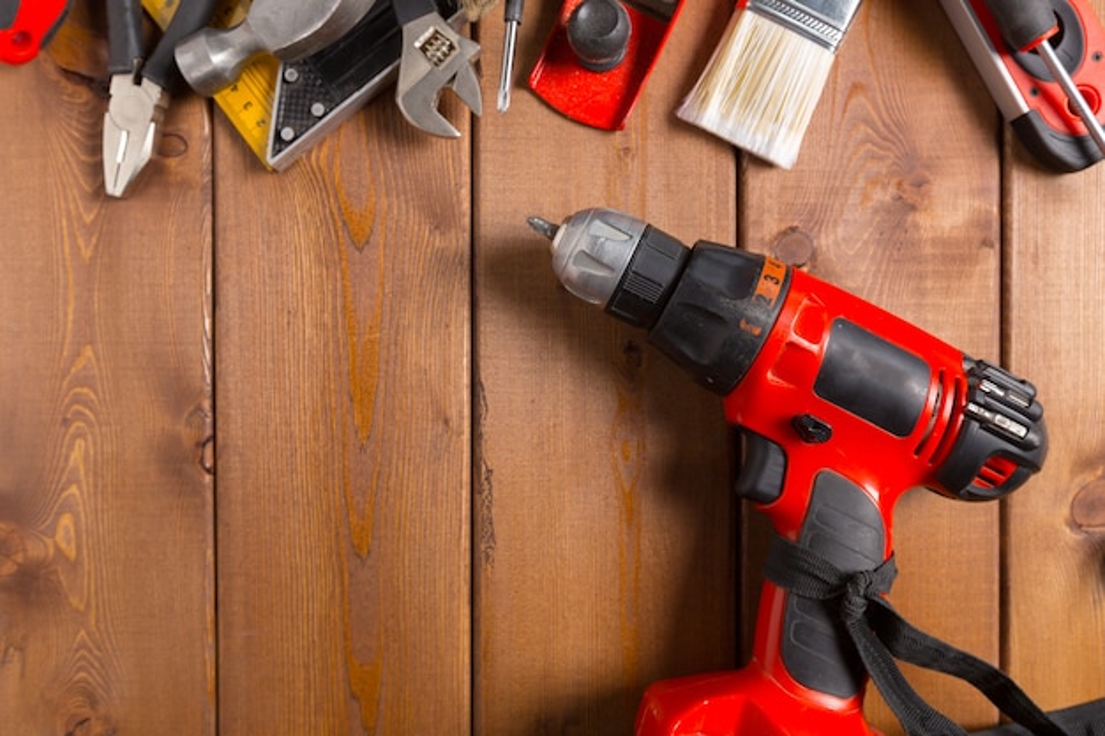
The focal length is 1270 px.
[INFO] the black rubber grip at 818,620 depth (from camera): 51 centimeters
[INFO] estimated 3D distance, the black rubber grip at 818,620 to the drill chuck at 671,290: 15 centimeters
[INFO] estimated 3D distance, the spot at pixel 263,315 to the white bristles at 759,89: 24 centimeters
